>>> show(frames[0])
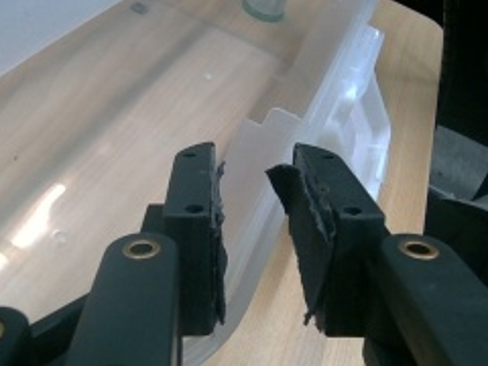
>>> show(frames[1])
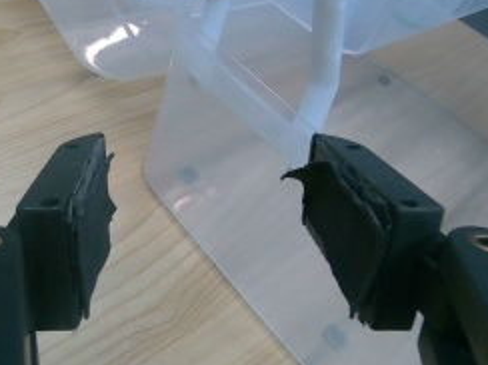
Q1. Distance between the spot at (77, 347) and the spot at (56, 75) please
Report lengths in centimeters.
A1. approx. 18.5 cm

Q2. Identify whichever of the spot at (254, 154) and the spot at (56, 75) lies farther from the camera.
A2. the spot at (56, 75)

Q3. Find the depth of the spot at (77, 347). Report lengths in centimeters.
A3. approx. 17.9 cm

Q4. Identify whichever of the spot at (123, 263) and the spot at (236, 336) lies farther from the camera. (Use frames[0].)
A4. the spot at (236, 336)

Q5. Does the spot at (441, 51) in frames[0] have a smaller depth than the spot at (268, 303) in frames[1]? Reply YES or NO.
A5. NO

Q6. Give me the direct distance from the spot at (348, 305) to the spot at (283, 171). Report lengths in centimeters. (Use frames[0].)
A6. approx. 4.0 cm

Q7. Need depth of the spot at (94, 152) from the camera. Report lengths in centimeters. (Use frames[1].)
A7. approx. 9.6 cm

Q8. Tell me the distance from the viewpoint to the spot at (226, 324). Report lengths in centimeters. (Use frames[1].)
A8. approx. 21.4 cm

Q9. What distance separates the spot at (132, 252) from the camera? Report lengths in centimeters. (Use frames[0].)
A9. approx. 7.7 cm

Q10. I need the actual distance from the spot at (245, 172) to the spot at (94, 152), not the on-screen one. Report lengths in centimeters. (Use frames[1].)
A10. approx. 11.4 cm

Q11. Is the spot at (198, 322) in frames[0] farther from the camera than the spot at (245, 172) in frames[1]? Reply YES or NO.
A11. NO

